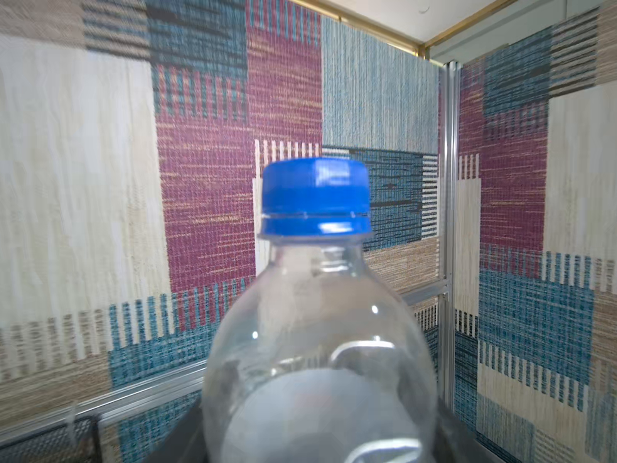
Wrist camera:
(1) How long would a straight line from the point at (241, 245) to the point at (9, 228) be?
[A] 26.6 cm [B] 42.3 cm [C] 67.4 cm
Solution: [A] 26.6 cm
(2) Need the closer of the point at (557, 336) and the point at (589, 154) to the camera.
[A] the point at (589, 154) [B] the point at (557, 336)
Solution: [A] the point at (589, 154)
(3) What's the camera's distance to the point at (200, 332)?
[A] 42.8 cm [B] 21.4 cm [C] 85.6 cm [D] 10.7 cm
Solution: [A] 42.8 cm
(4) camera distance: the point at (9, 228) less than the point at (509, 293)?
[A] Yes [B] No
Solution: [A] Yes
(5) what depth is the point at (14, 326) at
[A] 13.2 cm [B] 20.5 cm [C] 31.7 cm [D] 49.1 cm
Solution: [C] 31.7 cm
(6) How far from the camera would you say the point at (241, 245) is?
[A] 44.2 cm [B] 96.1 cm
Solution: [A] 44.2 cm
